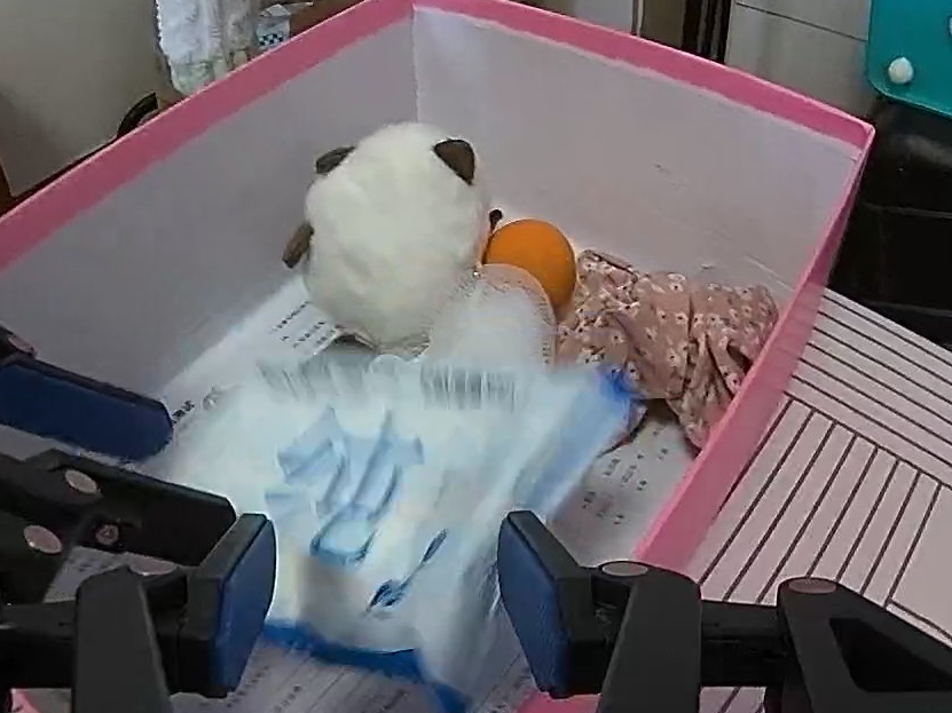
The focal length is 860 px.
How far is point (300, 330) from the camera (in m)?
0.351
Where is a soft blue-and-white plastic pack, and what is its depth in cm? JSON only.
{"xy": [388, 470], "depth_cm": 16.9}
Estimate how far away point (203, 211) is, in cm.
30.9
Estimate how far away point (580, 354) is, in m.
0.267
